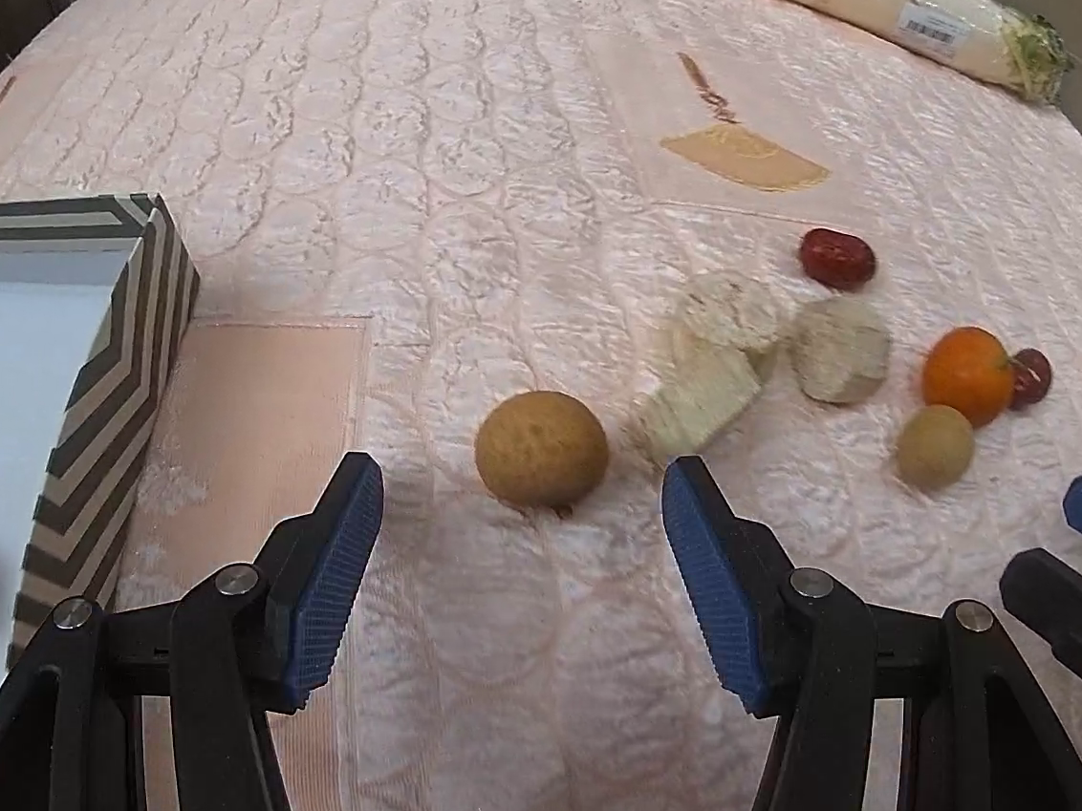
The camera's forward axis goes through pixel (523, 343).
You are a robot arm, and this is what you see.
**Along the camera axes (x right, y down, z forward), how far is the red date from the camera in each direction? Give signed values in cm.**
(10.5, -2.3, 17.5)

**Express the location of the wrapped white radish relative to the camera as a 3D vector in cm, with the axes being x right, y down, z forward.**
(25.8, -22.3, 30.2)

